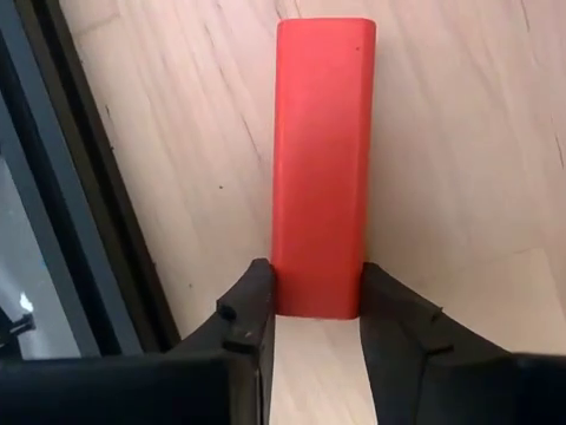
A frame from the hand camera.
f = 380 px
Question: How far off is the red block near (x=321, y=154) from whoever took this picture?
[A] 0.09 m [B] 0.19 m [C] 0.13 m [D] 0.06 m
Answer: A

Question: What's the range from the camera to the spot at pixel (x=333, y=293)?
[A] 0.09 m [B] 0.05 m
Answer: A

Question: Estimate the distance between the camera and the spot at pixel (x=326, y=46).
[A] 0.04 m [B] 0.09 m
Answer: B

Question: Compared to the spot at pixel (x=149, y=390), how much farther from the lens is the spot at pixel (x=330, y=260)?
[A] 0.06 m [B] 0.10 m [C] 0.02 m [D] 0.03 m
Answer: A

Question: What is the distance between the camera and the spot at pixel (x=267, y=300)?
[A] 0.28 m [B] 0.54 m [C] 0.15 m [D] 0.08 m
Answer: D

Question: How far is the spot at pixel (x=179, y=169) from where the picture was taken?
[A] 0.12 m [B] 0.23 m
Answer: A

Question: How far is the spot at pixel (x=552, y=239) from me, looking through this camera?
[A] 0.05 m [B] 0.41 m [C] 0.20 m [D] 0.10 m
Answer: D

